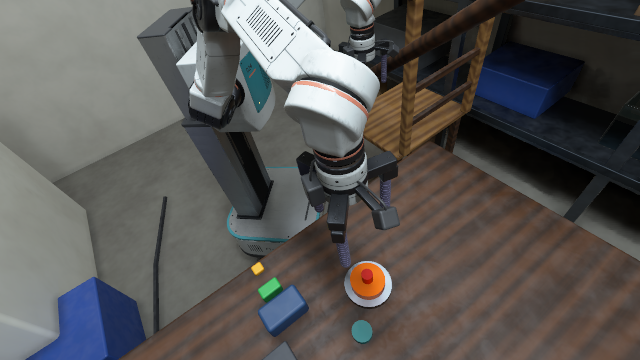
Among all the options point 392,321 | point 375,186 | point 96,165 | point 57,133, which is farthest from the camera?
point 96,165

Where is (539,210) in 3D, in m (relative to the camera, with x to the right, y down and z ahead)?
(0.565, 0.078, 0.767)

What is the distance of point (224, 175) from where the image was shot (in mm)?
1320

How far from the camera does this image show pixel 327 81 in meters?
0.281

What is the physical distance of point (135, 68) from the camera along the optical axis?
2.358m

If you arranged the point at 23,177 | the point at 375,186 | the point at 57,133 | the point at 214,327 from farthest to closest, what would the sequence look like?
the point at 57,133
the point at 23,177
the point at 375,186
the point at 214,327

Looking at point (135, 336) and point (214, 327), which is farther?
point (135, 336)

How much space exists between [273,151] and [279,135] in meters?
0.186

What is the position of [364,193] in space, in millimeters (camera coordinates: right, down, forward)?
(56, 17, 376)

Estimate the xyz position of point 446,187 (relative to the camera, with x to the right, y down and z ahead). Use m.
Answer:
(0.365, 0.022, 0.860)

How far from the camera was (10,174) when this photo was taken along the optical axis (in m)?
1.574

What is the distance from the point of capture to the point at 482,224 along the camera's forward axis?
76.6 cm

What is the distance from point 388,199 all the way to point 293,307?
1.136ft

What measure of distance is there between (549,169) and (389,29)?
1330 millimetres

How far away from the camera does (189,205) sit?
2045mm

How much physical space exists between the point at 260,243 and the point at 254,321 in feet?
2.677

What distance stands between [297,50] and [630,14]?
55.22 inches

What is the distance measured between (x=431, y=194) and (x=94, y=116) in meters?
2.661

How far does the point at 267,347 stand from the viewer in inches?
25.68

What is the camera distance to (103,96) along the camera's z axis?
233.5 centimetres

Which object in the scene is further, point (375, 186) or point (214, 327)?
point (375, 186)

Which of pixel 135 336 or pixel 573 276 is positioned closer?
pixel 573 276

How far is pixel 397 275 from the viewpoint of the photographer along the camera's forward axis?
2.338 feet
